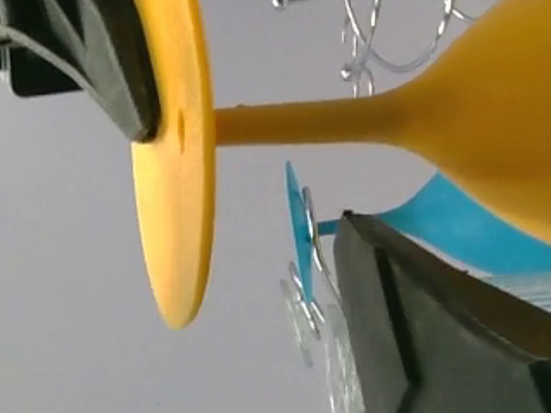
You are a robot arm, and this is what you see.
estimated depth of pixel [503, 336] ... 0.086 m.
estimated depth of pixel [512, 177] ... 0.146 m.
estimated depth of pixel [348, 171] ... 0.771 m.
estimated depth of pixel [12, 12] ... 0.196 m.
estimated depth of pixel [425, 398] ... 0.106 m.
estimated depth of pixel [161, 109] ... 0.147 m.
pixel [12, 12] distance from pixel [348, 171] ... 0.597 m.
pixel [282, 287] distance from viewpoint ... 0.730 m.
